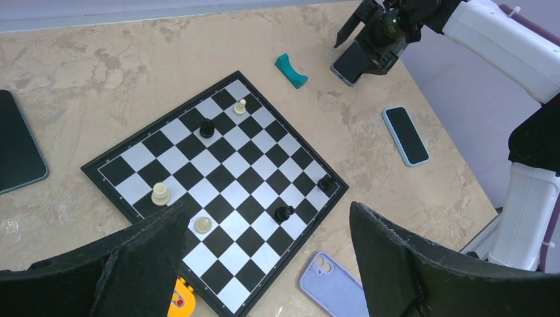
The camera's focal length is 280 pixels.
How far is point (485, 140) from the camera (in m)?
0.711
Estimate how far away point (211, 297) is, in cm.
39.9
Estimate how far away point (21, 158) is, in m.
0.385
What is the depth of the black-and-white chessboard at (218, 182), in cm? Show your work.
Physical size ≈ 31.2 cm
Edges: (159, 119), (290, 258)
Size in the image = √((290 − 159)² + (258 − 119)²) = 191 px
Depth = focal length × physical size ÷ size in the image = 280 × 31.2 ÷ 191 = 45.7 cm
